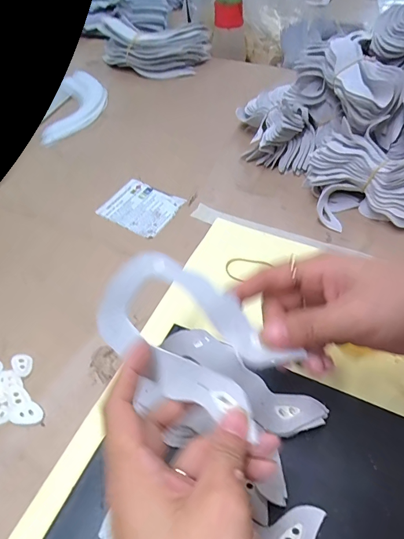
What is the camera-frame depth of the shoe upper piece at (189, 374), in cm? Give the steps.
Edges: (102, 297), (251, 411)
Actual size parallel to the image plane ≈ 12.0 cm
Size in pixels = sqrt((251 - 102)^2 + (411 - 297)^2) = 188 px
Focal length ≈ 380 px
Depth = focal length * actual size / size in pixels = 380 * 12.0 / 188 = 24.3 cm
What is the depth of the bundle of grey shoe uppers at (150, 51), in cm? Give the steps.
Edges: (105, 46), (210, 54)
Actual size parallel to the image plane ≈ 18.9 cm
Size in pixels = sqrt((210 - 105)^2 + (54 - 46)^2) = 105 px
Depth = focal length * actual size / size in pixels = 380 * 18.9 / 105 = 68.4 cm
